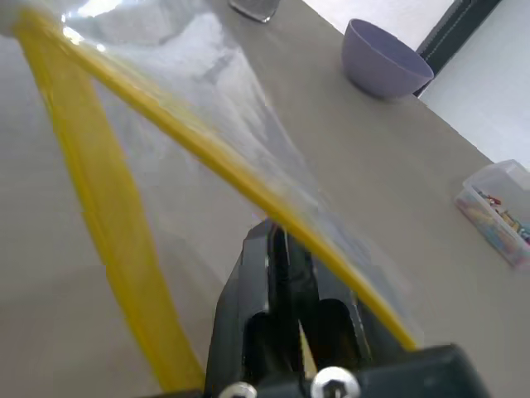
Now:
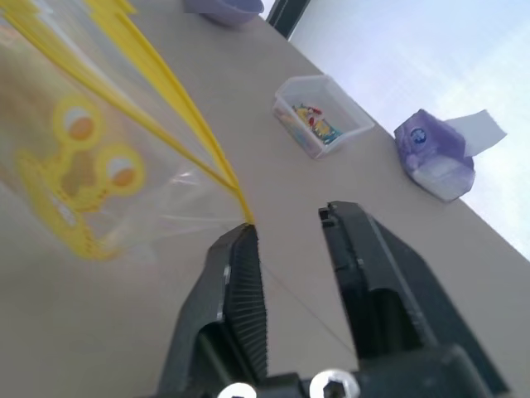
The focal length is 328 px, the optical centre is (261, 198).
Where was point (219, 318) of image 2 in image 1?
on the gripper
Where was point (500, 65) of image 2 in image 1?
out of view
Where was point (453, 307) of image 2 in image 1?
on the gripper
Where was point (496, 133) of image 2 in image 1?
out of view
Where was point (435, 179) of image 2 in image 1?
out of view
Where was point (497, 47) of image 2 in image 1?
out of view
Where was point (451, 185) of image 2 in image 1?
out of view
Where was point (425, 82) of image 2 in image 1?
out of view
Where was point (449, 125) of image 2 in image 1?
out of view
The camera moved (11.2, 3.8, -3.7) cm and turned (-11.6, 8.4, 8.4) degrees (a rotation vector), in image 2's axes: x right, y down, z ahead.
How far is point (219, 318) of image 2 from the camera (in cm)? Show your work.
Same point in image 1: it moves with the camera, so can't triangulate
Depth ~ 6.3 cm
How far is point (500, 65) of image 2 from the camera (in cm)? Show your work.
Same point in image 1: out of view, so can't triangulate
Depth ~ 62.3 cm
